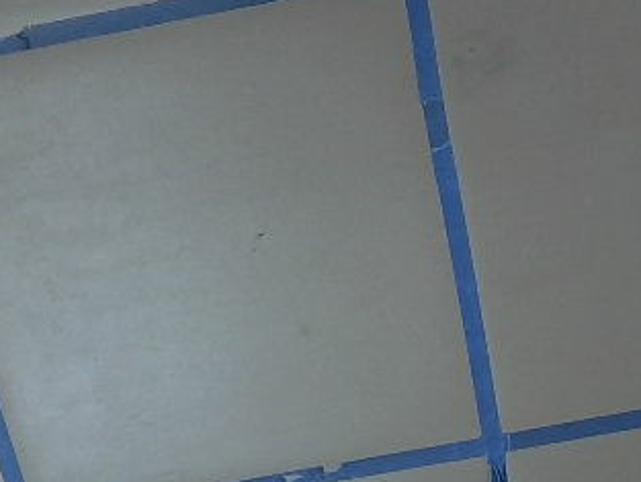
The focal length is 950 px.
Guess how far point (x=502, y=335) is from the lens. approx. 46.5 cm
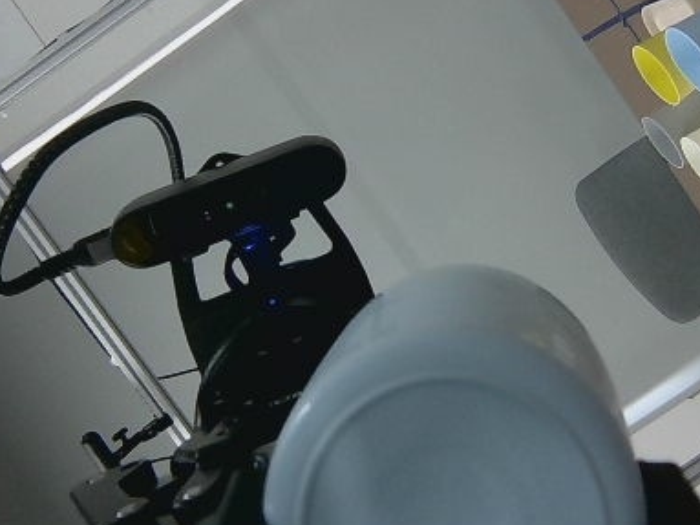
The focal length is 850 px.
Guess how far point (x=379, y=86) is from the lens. approx. 248.8 cm
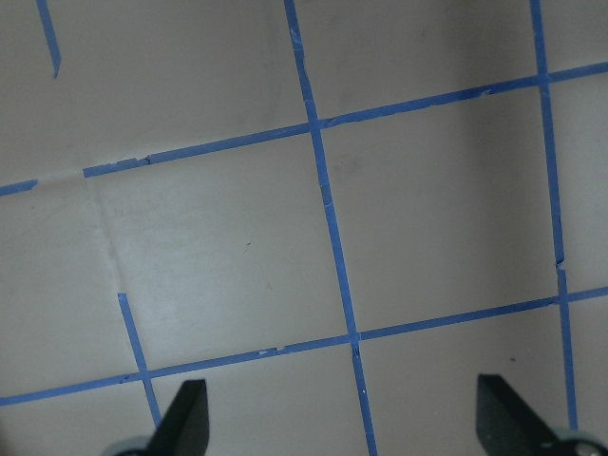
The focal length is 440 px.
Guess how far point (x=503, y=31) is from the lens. approx. 43.7 cm
